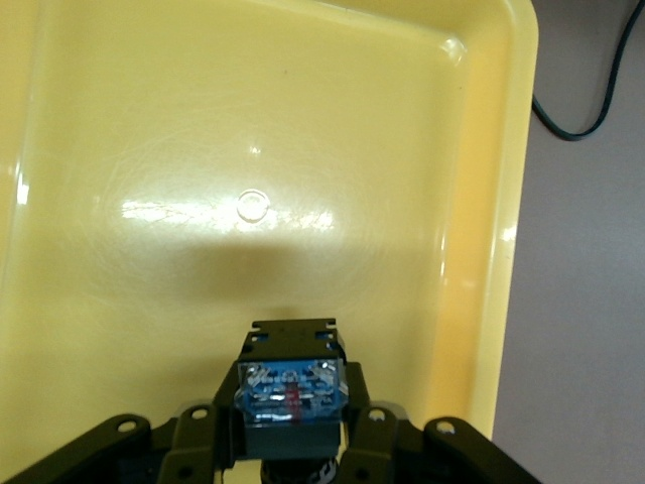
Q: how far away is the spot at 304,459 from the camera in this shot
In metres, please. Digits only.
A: 0.134
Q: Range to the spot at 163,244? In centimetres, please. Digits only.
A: 19.2
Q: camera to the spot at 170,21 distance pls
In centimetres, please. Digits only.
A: 19.1
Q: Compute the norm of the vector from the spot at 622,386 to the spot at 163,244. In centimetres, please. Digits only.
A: 28.9
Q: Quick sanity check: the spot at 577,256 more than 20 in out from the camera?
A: no
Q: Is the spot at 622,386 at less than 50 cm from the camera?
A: yes
